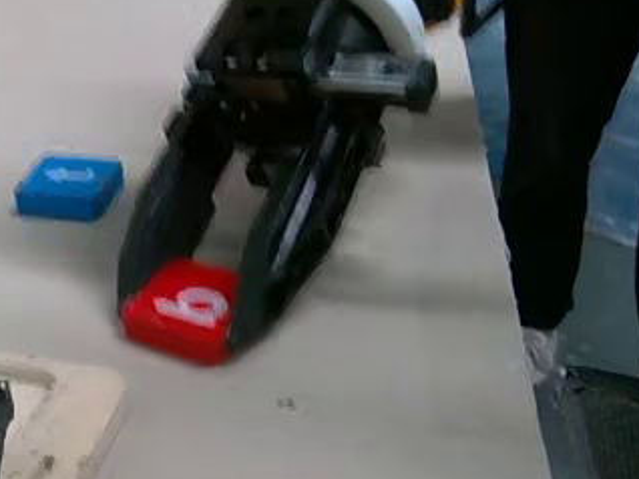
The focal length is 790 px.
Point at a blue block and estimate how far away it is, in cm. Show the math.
Position in the image: (71, 186)
Edges: (19, 185), (121, 191)
Size in pixels = √((121 - 19)² + (191 - 185)²) = 102 px
Actual size ≈ 3.6 cm
Depth = focal length × actual size / size in pixels = 790 × 3.6 / 102 = 27.9 cm
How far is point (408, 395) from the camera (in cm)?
20.2
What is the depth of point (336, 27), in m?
0.231
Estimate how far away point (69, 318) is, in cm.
23.0
